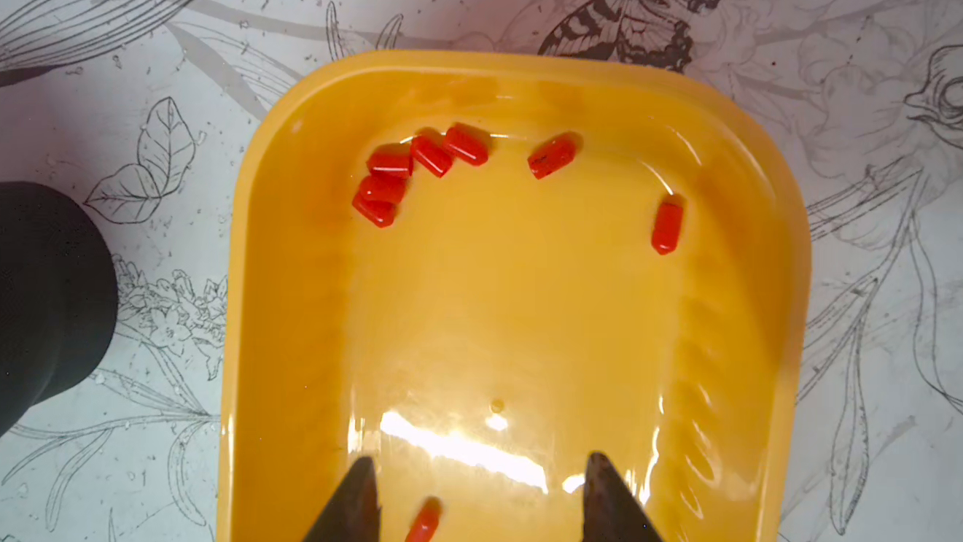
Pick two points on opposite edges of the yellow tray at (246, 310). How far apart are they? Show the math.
Actual size ≈ 16.6 cm
Edges: (225, 342), (799, 371)
Size in the image = √((799 - 225)² + (371 - 342)²) = 575 px
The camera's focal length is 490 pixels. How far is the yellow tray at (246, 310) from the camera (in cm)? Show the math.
Depth = focal length · actual size / size in the image = 490 · 16.6 / 575 = 14.1 cm
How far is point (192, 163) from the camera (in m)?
0.23
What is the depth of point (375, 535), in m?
0.09
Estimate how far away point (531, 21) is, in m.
0.20
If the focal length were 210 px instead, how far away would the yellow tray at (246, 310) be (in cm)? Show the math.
Depth = focal length · actual size / size in the image = 210 · 16.6 / 575 = 6.1 cm
